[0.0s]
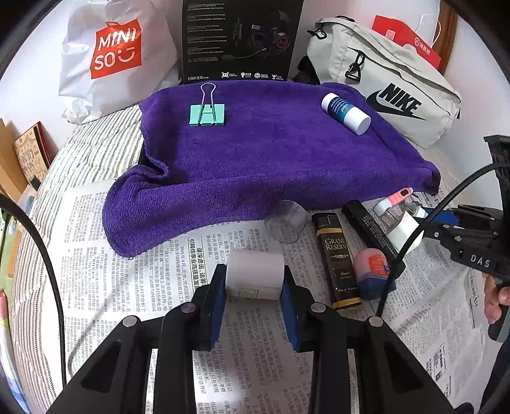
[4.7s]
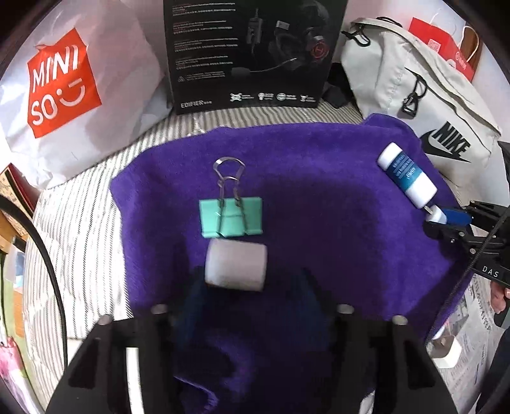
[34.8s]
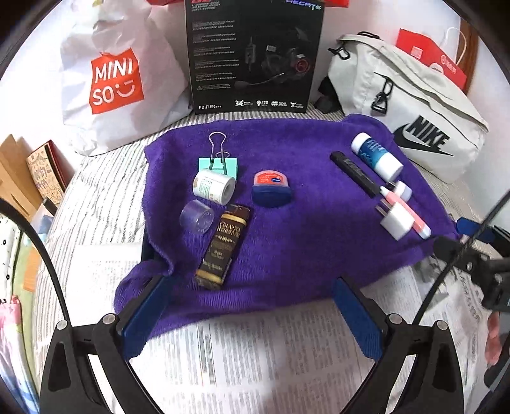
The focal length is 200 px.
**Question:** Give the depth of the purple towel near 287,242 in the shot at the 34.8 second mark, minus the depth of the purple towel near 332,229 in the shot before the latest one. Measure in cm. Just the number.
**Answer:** 2.4

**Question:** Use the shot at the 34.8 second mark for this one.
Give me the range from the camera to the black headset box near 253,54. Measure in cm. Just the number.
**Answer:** 22.3

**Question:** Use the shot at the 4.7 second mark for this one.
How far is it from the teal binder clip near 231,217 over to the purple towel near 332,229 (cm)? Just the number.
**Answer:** 8.0

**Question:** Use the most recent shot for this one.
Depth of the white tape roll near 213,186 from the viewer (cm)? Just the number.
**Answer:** 16.9

